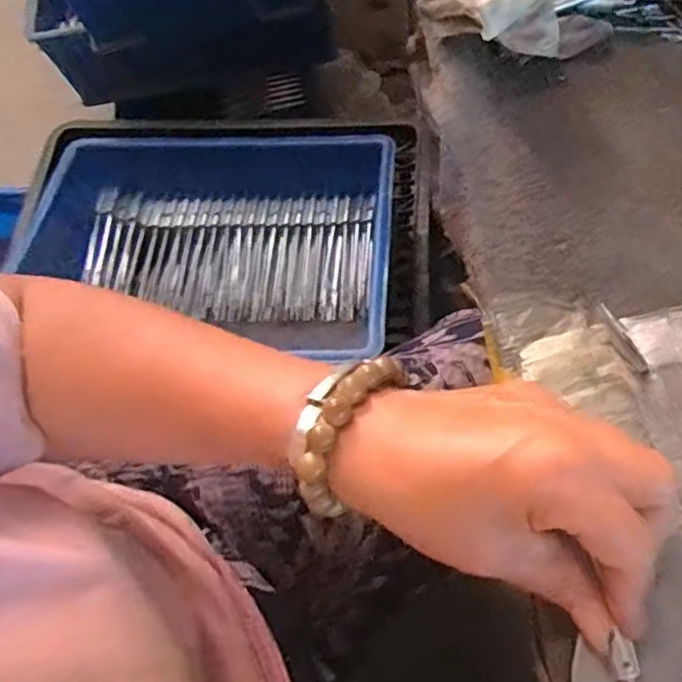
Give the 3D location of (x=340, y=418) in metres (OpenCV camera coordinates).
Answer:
(0.002, 0.029, 0.281)

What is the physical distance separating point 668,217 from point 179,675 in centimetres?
34.6

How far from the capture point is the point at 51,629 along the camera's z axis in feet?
0.98

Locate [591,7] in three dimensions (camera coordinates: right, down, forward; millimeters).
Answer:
(174, -232, 406)

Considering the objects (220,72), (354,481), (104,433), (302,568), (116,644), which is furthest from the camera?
(220,72)

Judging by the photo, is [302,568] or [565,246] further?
[302,568]

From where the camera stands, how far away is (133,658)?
0.32m

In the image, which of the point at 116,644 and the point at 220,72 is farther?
the point at 220,72

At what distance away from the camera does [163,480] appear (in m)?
0.51

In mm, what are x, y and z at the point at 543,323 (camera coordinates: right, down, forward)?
(111, -10, 345)

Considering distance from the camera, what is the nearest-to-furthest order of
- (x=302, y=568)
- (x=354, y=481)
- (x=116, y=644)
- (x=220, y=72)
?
1. (x=354, y=481)
2. (x=116, y=644)
3. (x=302, y=568)
4. (x=220, y=72)

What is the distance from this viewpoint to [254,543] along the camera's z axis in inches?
18.93

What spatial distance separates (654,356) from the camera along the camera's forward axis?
0.33m

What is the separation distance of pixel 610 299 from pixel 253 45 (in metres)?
0.75

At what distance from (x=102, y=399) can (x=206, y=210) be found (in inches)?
16.78

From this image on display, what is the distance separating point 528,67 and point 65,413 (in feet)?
1.10

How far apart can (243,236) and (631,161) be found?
1.445 feet

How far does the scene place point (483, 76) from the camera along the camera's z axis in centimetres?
40.4

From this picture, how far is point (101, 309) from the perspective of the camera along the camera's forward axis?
364 millimetres

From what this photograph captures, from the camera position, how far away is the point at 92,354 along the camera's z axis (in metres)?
0.34

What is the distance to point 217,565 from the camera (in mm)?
457

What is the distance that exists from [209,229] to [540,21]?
436 millimetres
